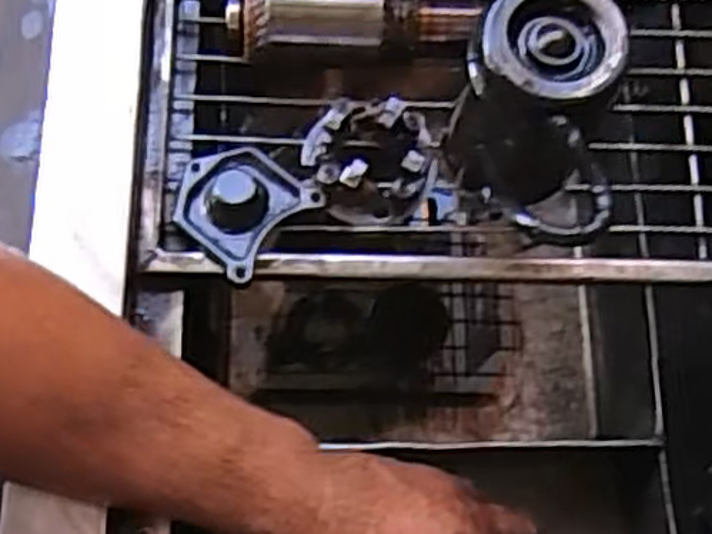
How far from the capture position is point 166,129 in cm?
53.7

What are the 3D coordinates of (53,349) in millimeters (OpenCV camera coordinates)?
(-120, 33, 385)

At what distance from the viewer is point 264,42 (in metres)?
0.53

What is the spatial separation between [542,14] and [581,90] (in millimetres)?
41

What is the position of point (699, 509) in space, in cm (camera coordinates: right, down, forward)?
(23.8, 16.8, 68.1)

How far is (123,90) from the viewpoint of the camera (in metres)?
0.74

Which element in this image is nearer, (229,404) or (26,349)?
(26,349)

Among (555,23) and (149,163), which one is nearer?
(555,23)

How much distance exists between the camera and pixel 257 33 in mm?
524

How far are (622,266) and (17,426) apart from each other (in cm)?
31.6

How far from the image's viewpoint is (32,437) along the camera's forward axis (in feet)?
1.26

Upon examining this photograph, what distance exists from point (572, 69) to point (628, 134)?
0.424 ft

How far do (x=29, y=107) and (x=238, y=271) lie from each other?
0.14 m

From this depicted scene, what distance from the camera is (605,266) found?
1.709ft

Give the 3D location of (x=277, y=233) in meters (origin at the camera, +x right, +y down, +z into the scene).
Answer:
(-0.042, -0.018, 0.519)

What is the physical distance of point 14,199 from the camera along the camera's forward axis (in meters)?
0.50

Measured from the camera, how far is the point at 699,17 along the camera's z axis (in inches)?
22.69

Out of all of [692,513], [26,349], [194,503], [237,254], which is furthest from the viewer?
[692,513]

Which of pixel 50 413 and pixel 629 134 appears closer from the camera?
pixel 50 413

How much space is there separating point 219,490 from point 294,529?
0.04 m

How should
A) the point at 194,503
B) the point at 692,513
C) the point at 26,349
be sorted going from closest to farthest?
the point at 26,349 → the point at 194,503 → the point at 692,513

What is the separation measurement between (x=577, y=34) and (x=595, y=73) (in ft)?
0.07

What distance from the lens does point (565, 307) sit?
0.71 metres
